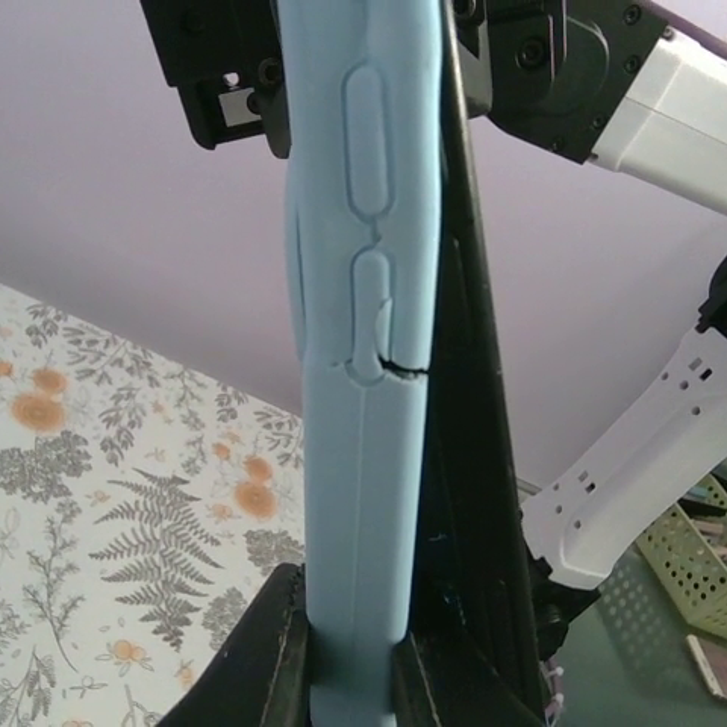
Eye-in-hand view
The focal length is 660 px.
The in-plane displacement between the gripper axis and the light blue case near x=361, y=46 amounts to 0.0 cm to the right and 7.2 cm up.
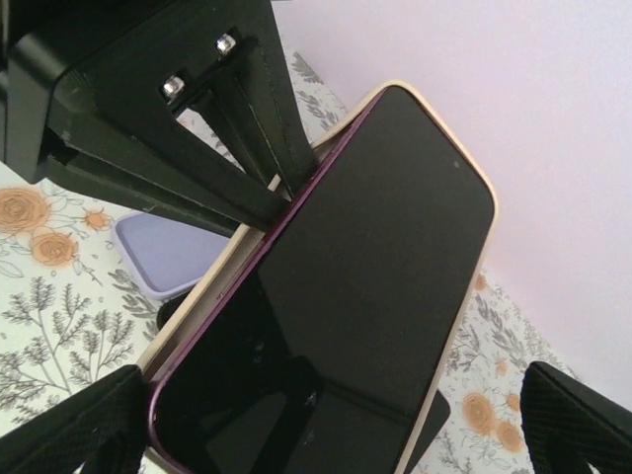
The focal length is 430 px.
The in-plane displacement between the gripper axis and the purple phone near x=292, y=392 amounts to 1.2 cm to the left and 0.8 cm down.
